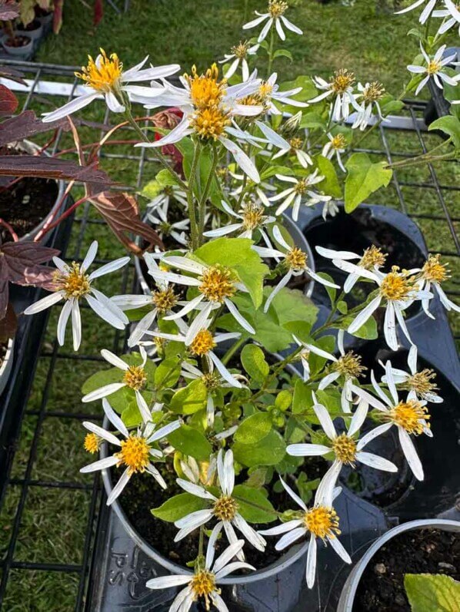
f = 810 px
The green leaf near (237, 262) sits 28 centimeters from the camera.
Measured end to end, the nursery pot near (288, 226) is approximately 10 centimeters.
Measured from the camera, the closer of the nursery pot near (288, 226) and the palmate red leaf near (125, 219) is the palmate red leaf.
